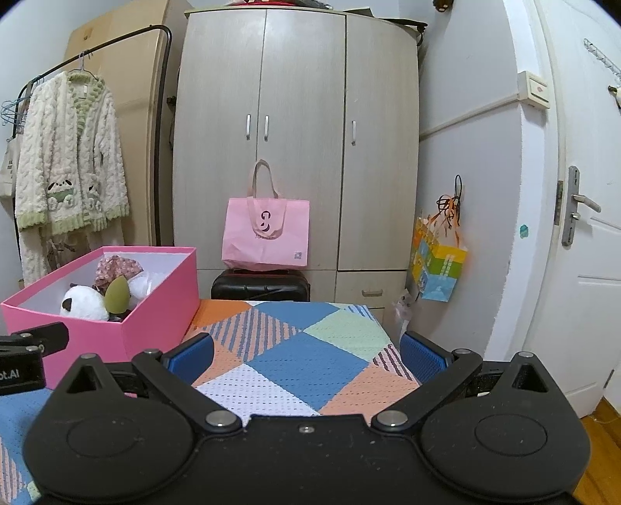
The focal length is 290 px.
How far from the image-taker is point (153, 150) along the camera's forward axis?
44.84 inches

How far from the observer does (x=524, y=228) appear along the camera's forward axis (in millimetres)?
584

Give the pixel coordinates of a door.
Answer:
(578, 232)

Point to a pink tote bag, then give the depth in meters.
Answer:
(266, 232), 1.053 meters

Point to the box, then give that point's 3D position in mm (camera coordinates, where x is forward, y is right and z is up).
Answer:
(128, 323), at (227, -162, -49)

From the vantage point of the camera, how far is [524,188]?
557 mm

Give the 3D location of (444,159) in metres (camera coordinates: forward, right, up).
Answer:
(0.979, 0.543, 0.433)

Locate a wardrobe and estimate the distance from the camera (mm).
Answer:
(299, 155), 1097 mm

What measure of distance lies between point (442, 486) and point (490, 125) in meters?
0.938

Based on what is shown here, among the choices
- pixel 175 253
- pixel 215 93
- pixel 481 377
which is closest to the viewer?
pixel 481 377

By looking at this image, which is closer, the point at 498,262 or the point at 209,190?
the point at 498,262

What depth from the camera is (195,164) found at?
1.057 m

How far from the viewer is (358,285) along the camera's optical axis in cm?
129.6

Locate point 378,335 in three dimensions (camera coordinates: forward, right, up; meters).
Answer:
(0.452, 0.119, -0.105)

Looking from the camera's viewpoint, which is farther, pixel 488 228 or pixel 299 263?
pixel 299 263

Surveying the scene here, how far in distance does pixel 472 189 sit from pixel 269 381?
0.840 m

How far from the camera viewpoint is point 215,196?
1105 mm

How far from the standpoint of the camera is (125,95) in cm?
100.0

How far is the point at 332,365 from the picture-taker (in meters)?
0.365

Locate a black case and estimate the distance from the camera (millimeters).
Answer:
[260, 286], 1012 millimeters

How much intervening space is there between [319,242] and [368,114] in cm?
59.5

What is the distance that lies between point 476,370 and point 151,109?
4.809 ft

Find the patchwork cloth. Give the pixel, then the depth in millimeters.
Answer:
(311, 350), 400 millimeters
